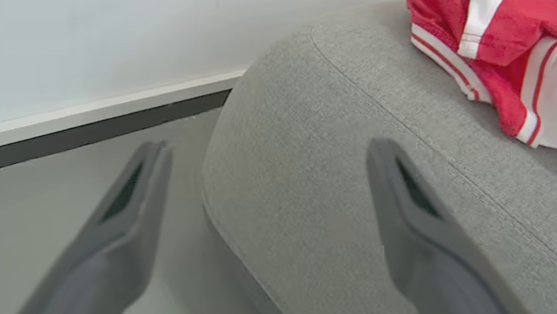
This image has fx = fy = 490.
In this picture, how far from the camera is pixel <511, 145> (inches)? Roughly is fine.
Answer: 14
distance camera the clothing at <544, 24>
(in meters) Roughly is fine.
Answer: 0.35
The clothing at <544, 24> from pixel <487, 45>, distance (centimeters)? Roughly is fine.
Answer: 4
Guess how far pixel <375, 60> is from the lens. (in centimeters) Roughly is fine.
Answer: 40
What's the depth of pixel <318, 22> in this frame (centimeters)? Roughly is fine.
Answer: 45
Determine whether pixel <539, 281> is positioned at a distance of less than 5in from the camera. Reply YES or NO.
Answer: NO
